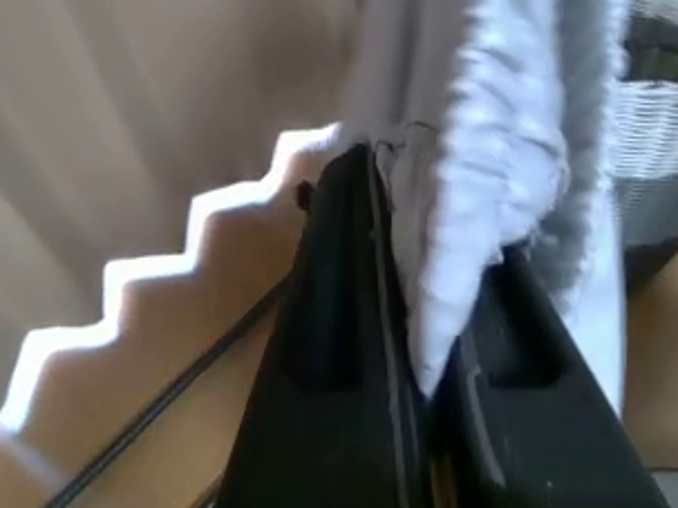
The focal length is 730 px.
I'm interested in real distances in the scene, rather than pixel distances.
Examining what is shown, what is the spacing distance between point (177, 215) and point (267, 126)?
205 mm

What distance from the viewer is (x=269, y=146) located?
1.23 m

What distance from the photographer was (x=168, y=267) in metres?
1.20

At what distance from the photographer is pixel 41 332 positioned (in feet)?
3.62

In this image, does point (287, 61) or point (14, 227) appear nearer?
point (14, 227)

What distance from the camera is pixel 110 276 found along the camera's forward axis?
115.2cm

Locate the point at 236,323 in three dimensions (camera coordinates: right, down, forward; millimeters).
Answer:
(-162, 104, 1149)

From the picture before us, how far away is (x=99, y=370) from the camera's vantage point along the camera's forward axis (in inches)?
44.43

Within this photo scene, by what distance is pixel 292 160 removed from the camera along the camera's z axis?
129.5 cm

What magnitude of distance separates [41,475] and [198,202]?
46.6 cm

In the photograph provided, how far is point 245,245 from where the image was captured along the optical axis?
4.044 feet

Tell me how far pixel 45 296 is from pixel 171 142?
28.3 centimetres

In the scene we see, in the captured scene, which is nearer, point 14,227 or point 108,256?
point 14,227

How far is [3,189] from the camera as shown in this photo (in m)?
0.87

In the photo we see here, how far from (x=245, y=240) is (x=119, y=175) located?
28.8cm

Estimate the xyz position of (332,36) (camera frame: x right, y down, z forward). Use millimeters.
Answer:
(-13, -354, 1163)

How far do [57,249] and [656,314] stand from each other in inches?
34.23

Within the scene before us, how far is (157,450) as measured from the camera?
3.430 ft

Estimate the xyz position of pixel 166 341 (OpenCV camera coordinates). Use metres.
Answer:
(-0.269, 0.132, 1.145)

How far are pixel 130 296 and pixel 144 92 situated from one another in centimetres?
36.2
